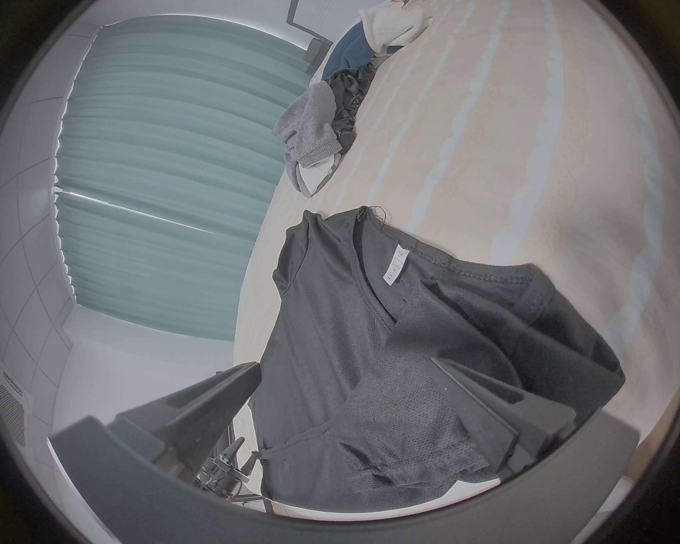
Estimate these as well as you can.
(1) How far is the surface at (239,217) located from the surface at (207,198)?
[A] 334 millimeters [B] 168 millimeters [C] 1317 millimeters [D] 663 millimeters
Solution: [A]
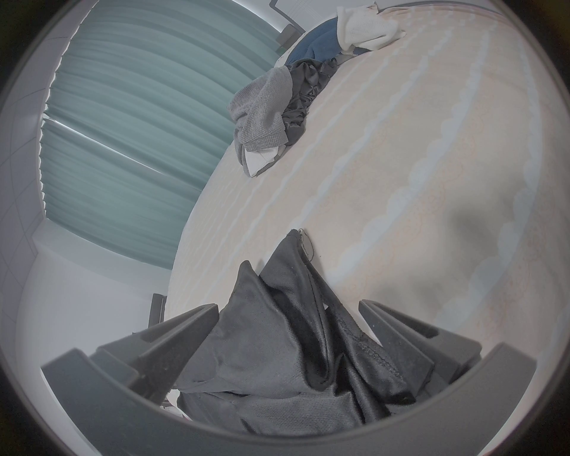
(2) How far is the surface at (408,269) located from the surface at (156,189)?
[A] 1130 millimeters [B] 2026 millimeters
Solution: [B]
